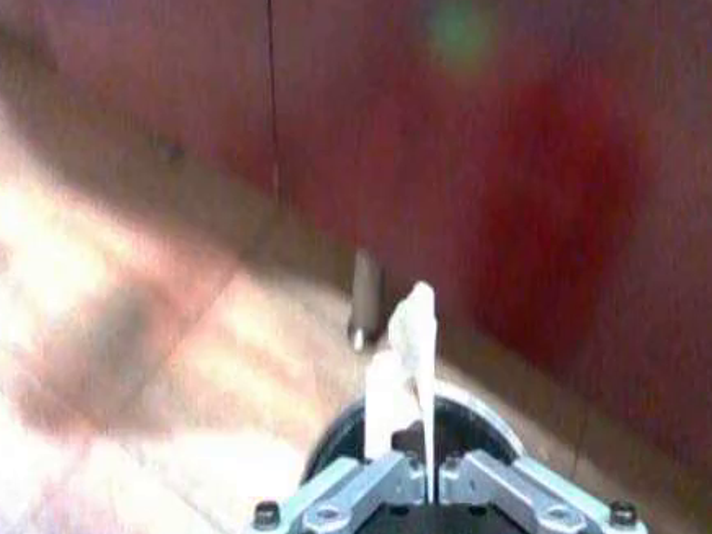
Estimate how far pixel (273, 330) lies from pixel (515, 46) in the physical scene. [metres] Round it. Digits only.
0.56
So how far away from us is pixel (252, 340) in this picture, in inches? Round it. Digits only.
35
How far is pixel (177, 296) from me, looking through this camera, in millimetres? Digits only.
913
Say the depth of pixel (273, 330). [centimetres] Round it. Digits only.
89
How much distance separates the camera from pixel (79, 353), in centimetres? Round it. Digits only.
85
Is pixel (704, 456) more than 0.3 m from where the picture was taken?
yep
